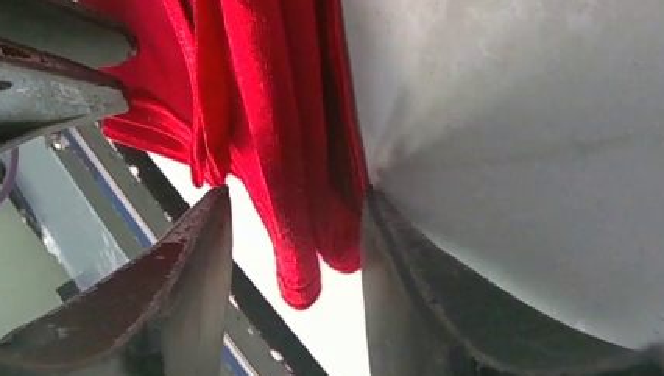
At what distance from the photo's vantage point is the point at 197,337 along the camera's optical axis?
8.3cm

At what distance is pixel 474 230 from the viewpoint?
0.420ft

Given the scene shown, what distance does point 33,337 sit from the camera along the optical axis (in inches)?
2.74

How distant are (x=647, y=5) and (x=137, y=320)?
0.070m

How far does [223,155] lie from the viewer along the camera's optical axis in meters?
0.175

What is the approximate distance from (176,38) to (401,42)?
0.316 feet

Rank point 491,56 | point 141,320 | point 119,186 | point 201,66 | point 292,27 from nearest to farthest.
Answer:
point 141,320, point 491,56, point 292,27, point 201,66, point 119,186

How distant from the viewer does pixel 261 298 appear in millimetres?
261

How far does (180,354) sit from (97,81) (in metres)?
0.147

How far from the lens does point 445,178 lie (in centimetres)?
12.8

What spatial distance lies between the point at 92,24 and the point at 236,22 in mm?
99

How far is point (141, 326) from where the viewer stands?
0.247 ft

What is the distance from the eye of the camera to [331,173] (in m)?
0.152

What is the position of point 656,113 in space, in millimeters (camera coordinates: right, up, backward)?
(41, 10, -86)

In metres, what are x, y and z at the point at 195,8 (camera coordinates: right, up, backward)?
(-0.031, 0.041, -0.148)

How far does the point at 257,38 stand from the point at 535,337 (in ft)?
0.259

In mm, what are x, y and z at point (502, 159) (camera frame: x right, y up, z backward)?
(28, 5, -112)

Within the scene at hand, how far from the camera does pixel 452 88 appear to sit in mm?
113

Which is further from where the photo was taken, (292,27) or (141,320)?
(292,27)

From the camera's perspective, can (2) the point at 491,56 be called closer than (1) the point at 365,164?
Yes

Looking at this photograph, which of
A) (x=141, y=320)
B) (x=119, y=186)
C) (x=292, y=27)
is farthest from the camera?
(x=119, y=186)

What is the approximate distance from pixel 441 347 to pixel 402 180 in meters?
0.071
